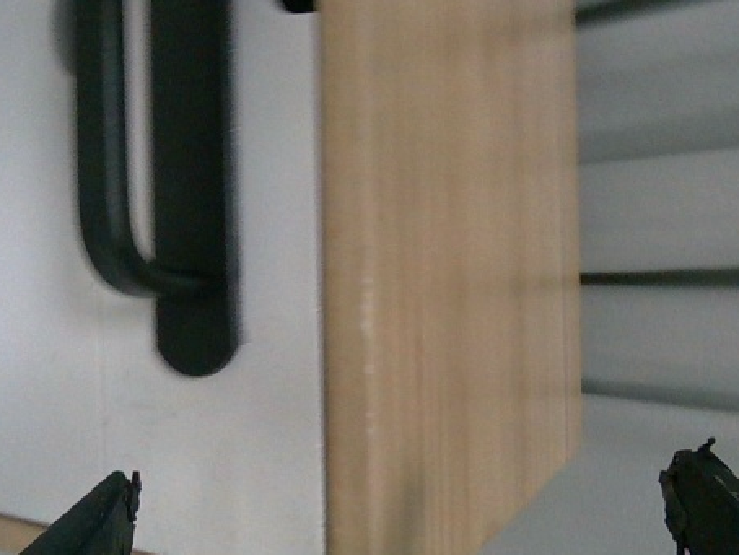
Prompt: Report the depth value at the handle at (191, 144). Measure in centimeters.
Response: 16.0 centimeters

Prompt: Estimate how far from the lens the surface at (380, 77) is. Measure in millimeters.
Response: 163 millimeters

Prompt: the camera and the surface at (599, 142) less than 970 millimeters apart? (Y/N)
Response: Y

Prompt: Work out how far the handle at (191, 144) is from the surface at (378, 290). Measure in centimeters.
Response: 5.9 centimeters

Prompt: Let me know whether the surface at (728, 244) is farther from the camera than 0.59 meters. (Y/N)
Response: N

